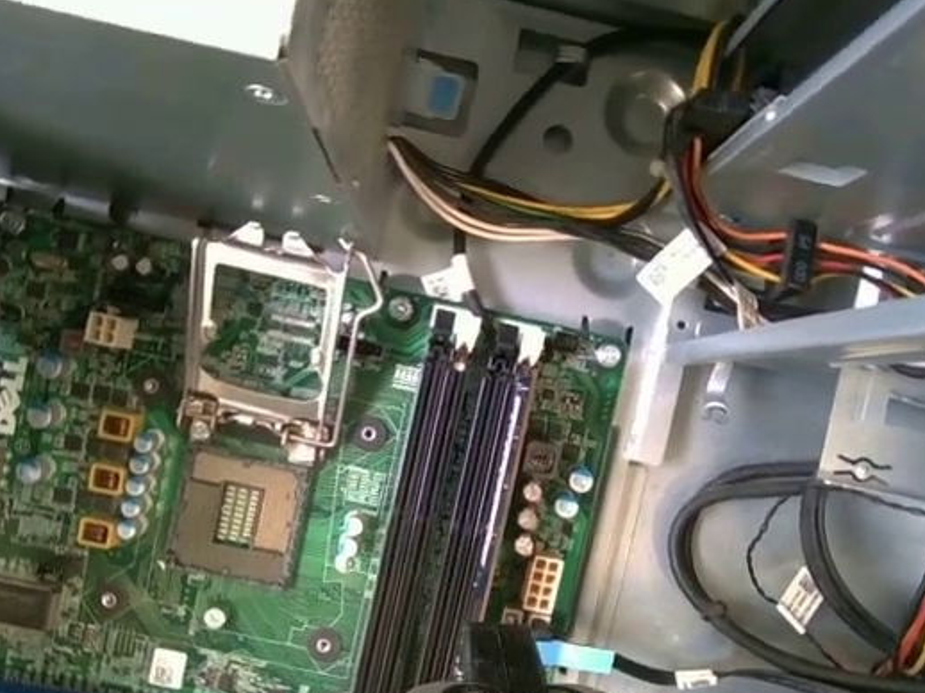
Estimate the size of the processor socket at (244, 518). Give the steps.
True size ≈ 4.1 cm
Edge pixels: (178, 505), (299, 529)
Size in pixels = √((299 - 178)² + (529 - 505)²) = 123 px
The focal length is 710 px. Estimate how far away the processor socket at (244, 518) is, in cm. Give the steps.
Depth = focal length · true size / size in pixels = 710 · 4.1 / 123 = 23.7 cm
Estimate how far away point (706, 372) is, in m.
0.255
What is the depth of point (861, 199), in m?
0.193
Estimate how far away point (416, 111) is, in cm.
24.2
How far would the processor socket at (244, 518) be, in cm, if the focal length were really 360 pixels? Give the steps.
Depth = focal length · true size / size in pixels = 360 · 4.1 / 123 = 12.0 cm
